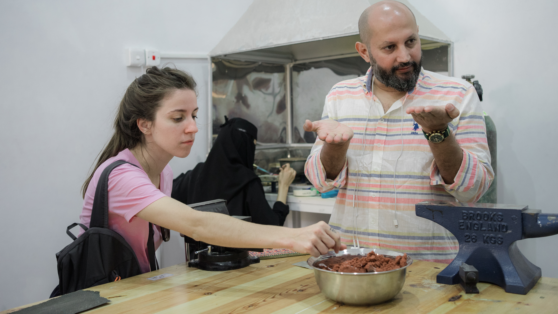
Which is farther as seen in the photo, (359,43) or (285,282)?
(359,43)

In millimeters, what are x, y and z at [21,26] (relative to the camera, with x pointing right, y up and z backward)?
(-1572, 797, -2592)

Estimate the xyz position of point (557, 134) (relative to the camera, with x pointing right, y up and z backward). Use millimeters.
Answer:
(1577, 127, -2406)

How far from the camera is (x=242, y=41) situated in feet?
9.95

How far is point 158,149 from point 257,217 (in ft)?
4.14

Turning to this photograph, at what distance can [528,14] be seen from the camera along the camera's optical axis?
2457mm

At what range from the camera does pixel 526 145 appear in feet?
8.25

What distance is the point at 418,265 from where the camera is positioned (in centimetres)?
140

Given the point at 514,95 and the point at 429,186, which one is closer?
the point at 429,186

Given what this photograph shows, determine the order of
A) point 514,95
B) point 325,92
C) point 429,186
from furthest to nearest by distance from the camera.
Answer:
point 325,92, point 514,95, point 429,186

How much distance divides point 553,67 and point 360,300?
2.09 metres

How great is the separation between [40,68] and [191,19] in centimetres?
120

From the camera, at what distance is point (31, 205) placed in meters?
2.65

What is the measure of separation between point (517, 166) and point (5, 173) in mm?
3084

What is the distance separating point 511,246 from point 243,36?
7.65 feet

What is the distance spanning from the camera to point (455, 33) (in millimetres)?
2736

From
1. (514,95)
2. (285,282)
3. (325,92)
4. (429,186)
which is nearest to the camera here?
(285,282)

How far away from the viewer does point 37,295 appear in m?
2.69

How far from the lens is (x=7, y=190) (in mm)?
2559

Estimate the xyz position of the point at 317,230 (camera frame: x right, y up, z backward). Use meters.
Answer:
(0.10, -0.20, -1.17)

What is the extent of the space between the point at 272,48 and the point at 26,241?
2139 millimetres

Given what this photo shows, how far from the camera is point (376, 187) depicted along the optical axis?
164 cm

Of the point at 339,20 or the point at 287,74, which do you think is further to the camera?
the point at 287,74
